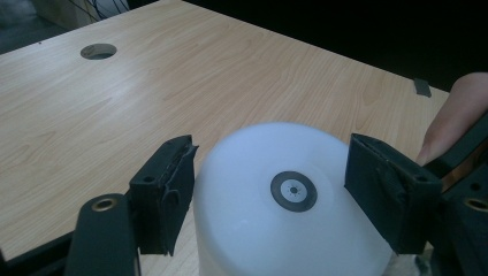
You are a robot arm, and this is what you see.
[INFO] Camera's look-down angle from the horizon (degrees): 47 deg
